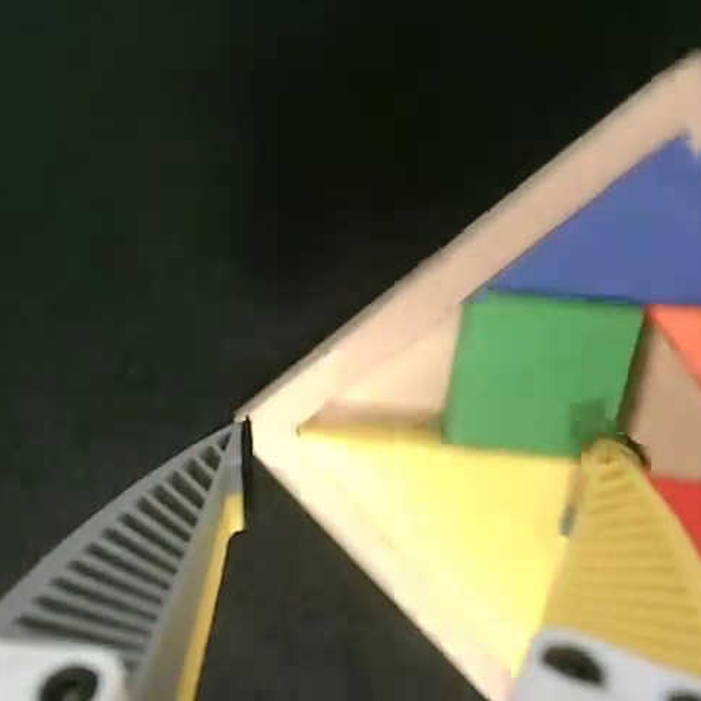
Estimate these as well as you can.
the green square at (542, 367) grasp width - 3.6 cm.
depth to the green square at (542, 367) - 13.8 cm.
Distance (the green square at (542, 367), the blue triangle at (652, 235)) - 3.3 cm.
